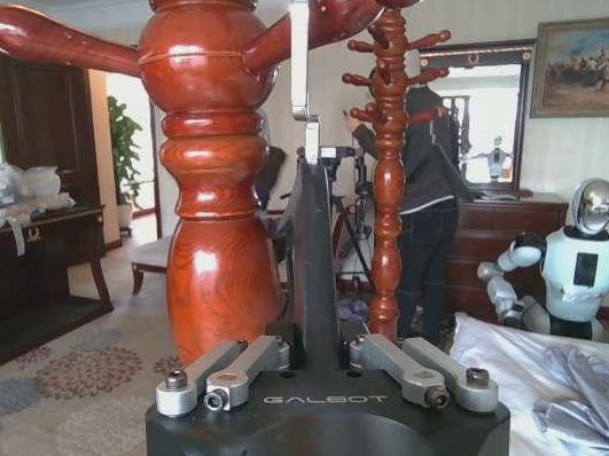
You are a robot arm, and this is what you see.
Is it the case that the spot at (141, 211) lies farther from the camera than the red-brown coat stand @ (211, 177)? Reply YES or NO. YES
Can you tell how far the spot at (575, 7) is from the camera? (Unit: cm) ~293.8 cm
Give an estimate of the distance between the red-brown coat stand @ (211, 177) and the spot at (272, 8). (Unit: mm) ~3710 mm
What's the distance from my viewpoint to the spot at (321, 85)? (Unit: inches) ~140.2 in
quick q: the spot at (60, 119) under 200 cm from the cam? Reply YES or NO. NO
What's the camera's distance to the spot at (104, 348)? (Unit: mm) ~2740 mm
